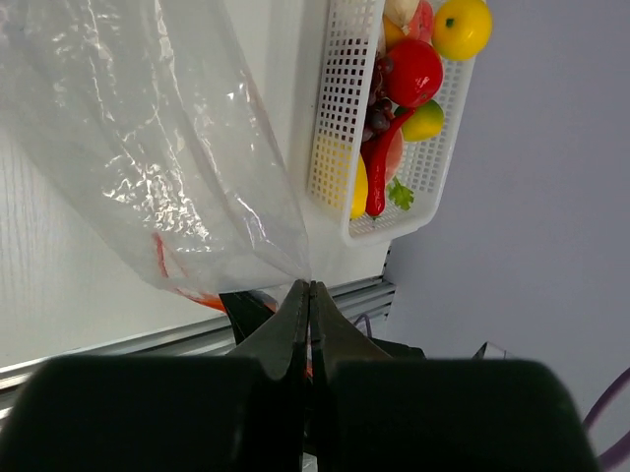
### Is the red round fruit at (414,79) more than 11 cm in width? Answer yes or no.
No.

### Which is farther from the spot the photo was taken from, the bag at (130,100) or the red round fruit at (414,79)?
The red round fruit.

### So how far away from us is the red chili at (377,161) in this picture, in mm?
About 533 mm.

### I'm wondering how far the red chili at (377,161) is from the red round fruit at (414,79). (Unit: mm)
About 116 mm.

